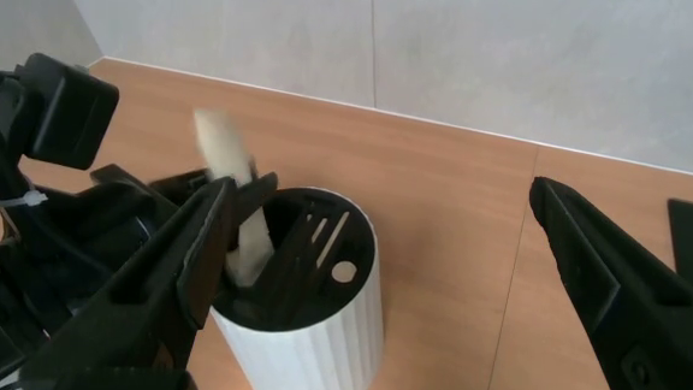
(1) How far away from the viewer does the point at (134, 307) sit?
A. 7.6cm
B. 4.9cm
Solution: A. 7.6cm
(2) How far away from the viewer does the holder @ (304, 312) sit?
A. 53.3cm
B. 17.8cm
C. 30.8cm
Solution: C. 30.8cm
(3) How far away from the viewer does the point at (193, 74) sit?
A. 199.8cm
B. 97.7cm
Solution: B. 97.7cm
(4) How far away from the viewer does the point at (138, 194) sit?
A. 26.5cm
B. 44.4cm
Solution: A. 26.5cm
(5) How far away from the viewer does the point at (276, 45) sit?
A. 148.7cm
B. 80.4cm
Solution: B. 80.4cm
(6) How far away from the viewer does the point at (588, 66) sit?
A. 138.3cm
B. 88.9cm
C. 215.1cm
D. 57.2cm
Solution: D. 57.2cm
